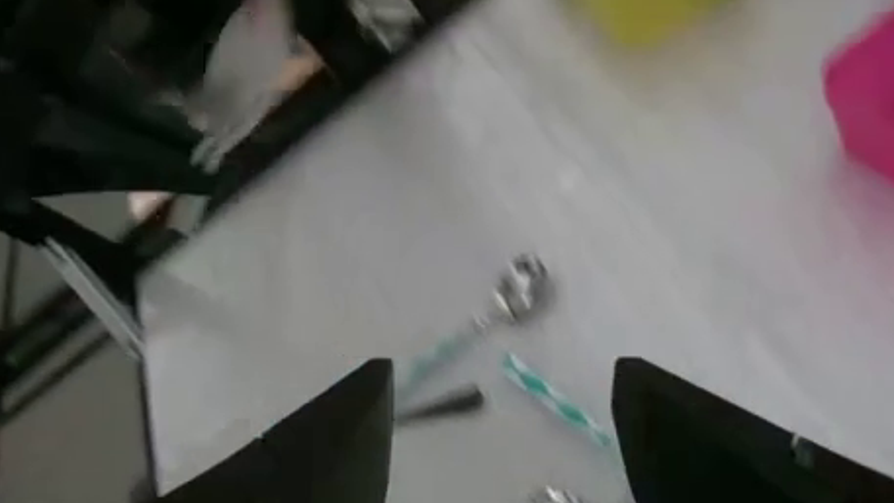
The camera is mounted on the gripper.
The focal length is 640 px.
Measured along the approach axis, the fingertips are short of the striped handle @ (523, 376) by 28.5 cm.
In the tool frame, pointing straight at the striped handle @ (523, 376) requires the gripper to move down.
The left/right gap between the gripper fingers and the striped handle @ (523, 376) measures 4.5 cm right.
